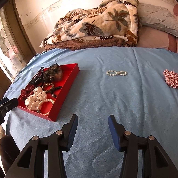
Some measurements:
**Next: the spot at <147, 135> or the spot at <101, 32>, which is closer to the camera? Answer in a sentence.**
I'd say the spot at <147, 135>.

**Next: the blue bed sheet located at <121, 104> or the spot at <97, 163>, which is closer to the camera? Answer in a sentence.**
I'd say the spot at <97, 163>.

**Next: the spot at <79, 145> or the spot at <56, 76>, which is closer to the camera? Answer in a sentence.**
I'd say the spot at <79, 145>.

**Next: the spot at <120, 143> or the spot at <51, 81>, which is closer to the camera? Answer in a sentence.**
I'd say the spot at <120, 143>.

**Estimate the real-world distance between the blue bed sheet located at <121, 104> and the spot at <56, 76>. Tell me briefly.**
About 25.6 centimetres apart.

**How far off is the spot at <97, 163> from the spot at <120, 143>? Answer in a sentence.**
They're about 11.2 centimetres apart.

